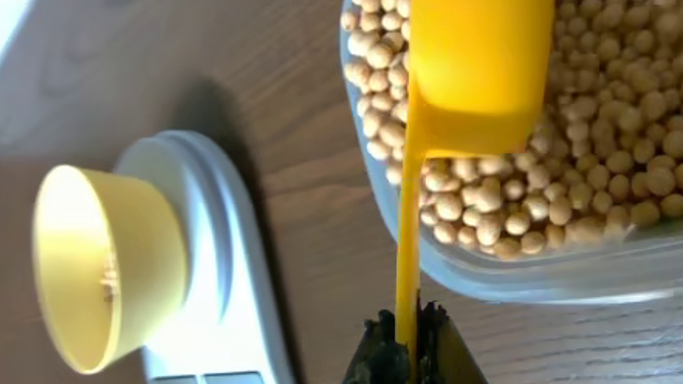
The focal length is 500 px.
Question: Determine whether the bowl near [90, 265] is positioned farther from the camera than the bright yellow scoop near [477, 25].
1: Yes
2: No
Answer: 1

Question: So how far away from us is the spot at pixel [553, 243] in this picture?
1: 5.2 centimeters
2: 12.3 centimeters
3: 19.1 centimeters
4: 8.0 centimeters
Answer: 2

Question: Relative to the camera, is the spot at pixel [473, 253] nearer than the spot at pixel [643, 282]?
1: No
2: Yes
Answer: 1

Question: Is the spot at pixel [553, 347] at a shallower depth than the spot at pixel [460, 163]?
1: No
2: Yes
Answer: 1

